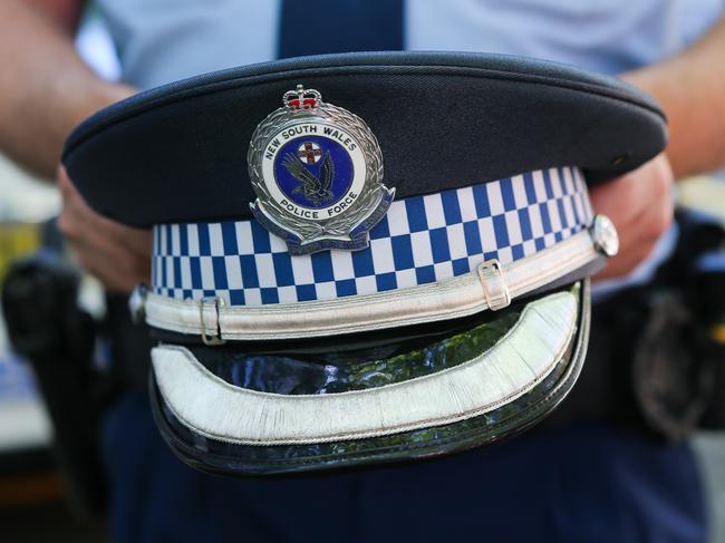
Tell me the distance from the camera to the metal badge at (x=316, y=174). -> 40.4 centimeters
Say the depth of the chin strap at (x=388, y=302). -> 41.5 centimeters
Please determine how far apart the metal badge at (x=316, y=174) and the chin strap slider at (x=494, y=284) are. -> 8.1 centimeters
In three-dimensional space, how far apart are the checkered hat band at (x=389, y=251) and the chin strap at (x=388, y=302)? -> 2.0 centimeters
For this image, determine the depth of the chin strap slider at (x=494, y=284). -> 42.0 centimeters
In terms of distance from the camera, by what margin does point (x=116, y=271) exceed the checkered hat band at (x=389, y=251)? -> 11.9 centimeters
